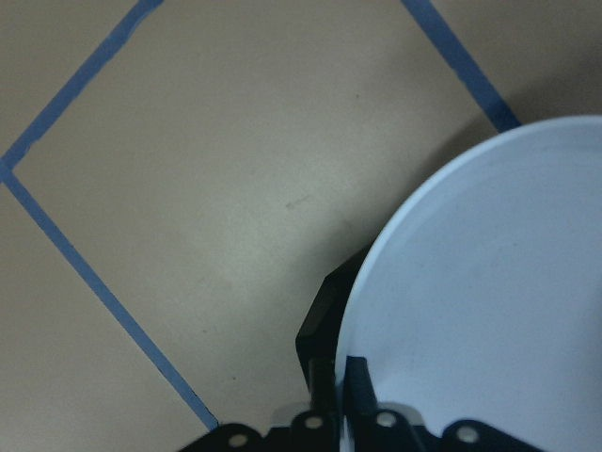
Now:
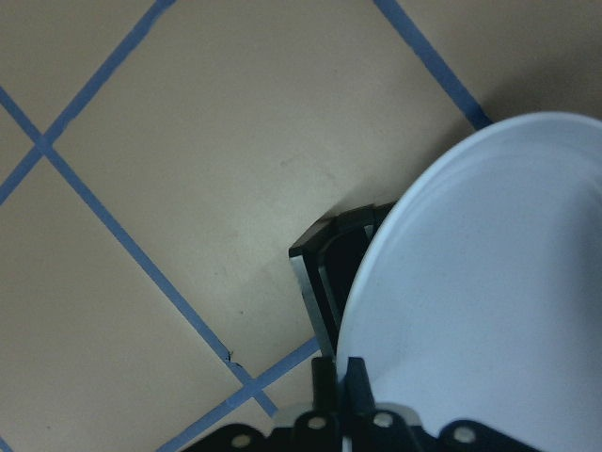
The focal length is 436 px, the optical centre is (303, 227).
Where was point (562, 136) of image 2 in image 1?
out of view
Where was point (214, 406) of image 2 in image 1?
out of view
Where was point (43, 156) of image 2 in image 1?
[2, 184]
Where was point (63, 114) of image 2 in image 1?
[25, 134]
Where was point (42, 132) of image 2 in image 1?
[1, 154]
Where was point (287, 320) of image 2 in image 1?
[288, 390]
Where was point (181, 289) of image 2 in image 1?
[162, 346]
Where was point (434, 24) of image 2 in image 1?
[486, 43]
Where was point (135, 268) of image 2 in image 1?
[109, 319]
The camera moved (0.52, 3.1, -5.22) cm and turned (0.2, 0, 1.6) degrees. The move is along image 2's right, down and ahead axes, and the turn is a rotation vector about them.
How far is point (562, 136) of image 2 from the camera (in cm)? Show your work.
In image 1: out of view, so can't triangulate
Depth by eye ≈ 17.2 cm
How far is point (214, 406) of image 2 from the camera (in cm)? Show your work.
In image 1: out of view, so can't triangulate
Depth by eye ≈ 33.3 cm
